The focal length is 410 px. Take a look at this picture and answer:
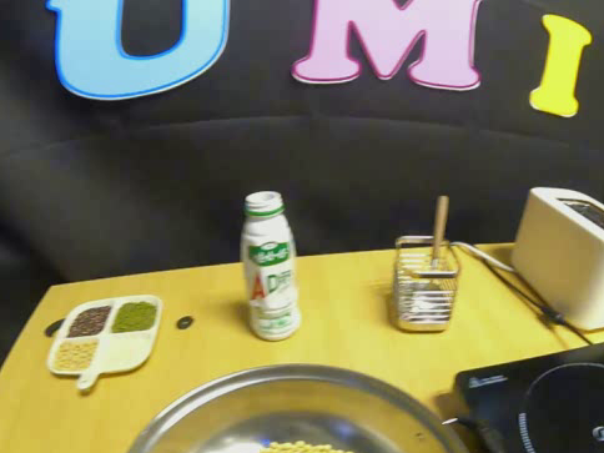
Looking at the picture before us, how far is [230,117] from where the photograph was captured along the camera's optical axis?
2.195 ft

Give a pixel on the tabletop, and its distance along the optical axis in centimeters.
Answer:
(25, 447), 31.0 centimeters

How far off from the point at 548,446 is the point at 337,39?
71.6 centimetres

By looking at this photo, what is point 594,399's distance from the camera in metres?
0.277

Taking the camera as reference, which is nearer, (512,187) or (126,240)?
(126,240)

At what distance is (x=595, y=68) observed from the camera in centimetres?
69.0

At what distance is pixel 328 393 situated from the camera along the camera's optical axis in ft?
1.087

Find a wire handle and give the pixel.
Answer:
(483, 447)

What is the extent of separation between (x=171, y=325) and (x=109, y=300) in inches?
4.72

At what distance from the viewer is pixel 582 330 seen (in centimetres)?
45.3

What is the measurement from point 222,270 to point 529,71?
29.88 inches

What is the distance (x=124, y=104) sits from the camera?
1.975ft

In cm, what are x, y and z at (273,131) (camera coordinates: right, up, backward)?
(-5.2, 19.3, -69.3)

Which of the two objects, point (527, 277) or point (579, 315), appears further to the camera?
point (527, 277)

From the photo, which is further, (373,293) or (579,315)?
(373,293)

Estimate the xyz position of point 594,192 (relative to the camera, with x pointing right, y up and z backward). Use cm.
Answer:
(75.0, 15.1, -85.0)

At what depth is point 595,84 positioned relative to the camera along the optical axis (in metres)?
0.710

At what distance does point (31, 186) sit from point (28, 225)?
0.079m

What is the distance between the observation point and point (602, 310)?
1.402 ft
